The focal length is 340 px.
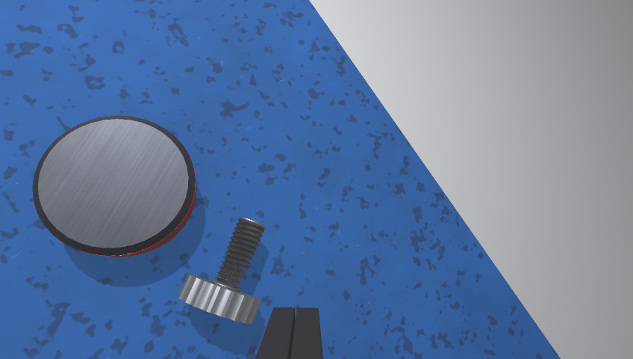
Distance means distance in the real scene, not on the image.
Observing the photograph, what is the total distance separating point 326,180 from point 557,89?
211.2 cm

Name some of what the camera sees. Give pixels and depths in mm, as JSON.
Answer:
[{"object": "bolt", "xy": [228, 278], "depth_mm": 207}, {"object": "can", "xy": [115, 186], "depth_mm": 196}]

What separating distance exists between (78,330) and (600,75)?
8.725ft

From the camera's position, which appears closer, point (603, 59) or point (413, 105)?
point (413, 105)

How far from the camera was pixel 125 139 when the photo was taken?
0.203 meters

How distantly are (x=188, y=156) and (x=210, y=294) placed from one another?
8.6cm

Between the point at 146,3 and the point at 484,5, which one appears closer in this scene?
the point at 146,3

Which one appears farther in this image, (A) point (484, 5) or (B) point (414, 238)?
(A) point (484, 5)

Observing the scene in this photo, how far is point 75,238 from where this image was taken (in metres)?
0.184

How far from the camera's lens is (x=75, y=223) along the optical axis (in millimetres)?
185

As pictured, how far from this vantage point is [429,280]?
28.2 centimetres

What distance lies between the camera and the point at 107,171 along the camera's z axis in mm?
196

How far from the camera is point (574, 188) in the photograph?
1706mm

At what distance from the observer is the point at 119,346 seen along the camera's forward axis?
0.207 meters

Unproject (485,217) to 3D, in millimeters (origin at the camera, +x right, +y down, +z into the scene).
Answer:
(747, 167, 1492)

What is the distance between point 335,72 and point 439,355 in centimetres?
25.1

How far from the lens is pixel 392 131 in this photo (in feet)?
1.007

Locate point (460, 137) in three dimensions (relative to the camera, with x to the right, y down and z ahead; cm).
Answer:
(66.7, -19.5, 155.9)
